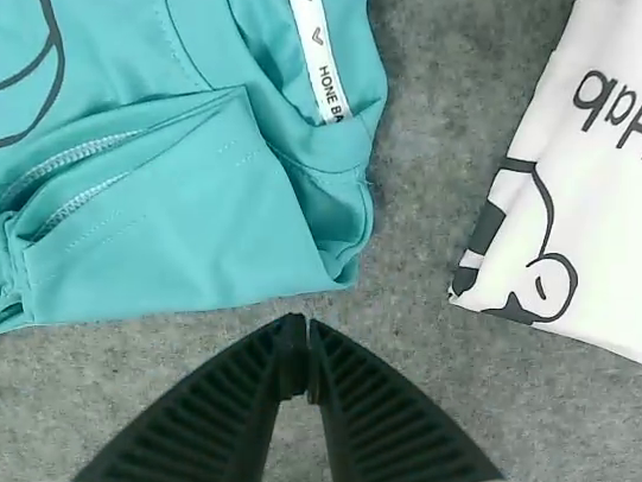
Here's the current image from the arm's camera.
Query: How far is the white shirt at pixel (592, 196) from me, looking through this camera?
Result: 0.198 metres from the camera.
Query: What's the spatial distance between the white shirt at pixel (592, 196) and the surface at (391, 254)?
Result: I'd say 0.081 metres.
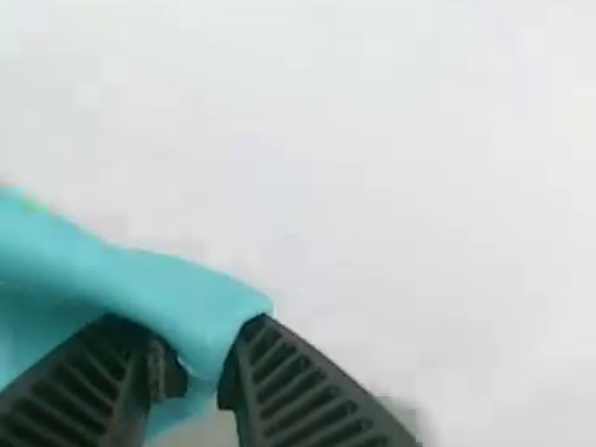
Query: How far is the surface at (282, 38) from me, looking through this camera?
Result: 0.511 metres from the camera.
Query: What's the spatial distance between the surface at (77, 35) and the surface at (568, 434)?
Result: I'd say 0.480 metres.
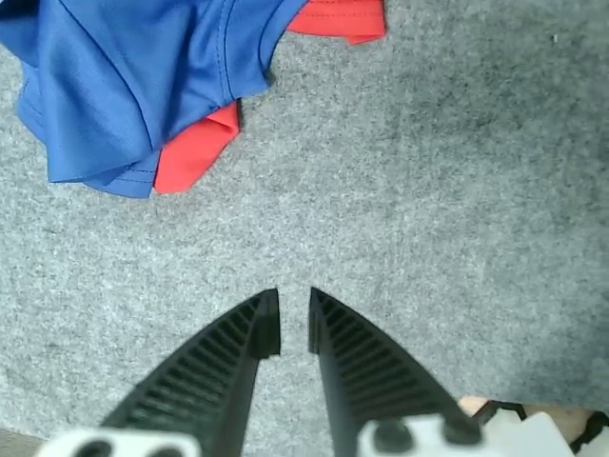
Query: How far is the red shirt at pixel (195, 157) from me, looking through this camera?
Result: 0.240 metres from the camera.
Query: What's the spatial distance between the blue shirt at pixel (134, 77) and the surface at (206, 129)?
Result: I'd say 0.046 metres.
